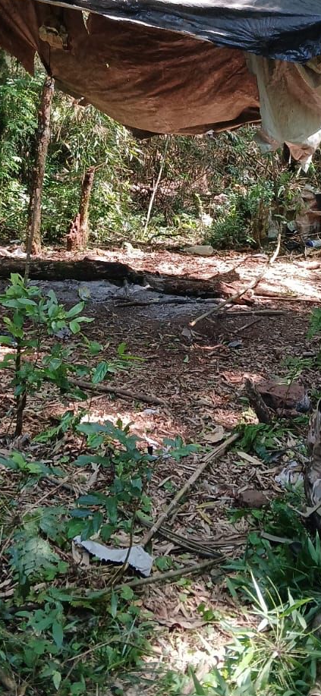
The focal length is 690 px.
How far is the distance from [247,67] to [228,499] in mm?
2719

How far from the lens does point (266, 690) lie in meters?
1.70

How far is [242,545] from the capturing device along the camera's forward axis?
220 centimetres

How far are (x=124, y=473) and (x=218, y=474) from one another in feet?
1.92

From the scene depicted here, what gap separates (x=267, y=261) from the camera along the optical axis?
638 cm

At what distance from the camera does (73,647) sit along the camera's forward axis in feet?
5.71

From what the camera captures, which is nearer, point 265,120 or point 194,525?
point 194,525

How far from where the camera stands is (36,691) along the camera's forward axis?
164 centimetres

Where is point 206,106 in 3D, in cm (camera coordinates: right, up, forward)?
(33, 173, 477)

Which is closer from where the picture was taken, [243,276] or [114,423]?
[114,423]

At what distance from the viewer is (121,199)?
768 centimetres

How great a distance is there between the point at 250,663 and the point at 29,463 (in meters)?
0.85

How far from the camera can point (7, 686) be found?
1.62 m

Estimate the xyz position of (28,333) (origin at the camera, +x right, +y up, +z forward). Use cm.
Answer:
(-63, 7, 330)

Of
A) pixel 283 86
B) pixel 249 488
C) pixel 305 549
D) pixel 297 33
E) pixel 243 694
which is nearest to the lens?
pixel 243 694

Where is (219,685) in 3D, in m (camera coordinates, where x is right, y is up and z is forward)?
(0.13, -0.74, 1.66)

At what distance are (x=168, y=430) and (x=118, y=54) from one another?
2771 mm

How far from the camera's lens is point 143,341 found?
401cm

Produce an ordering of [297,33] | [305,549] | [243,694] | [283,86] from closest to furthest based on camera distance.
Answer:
[243,694]
[305,549]
[297,33]
[283,86]

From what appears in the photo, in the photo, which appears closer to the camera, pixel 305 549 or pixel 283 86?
pixel 305 549

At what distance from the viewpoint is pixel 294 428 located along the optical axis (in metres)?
2.90

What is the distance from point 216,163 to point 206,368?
17.2 ft

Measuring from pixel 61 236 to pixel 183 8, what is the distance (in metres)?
3.89
